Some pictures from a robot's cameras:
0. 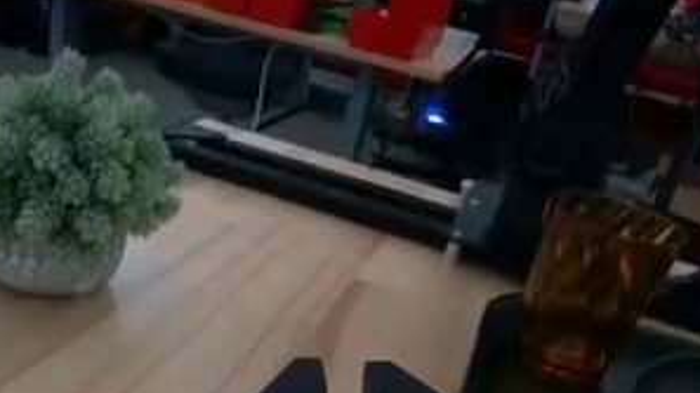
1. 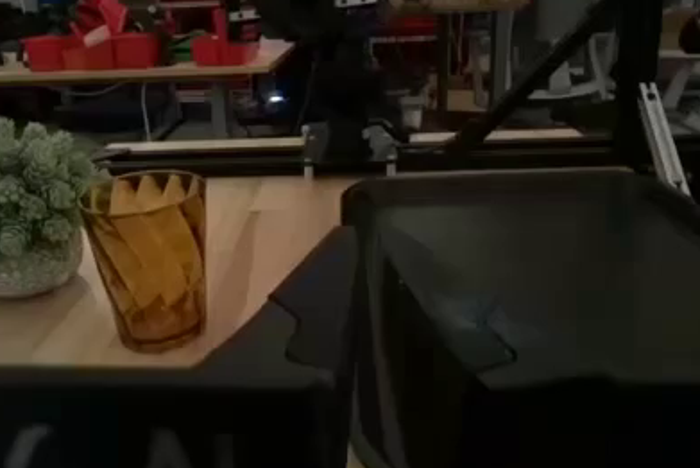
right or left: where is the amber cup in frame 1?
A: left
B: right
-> A: left
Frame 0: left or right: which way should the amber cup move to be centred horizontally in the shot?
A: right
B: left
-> B: left
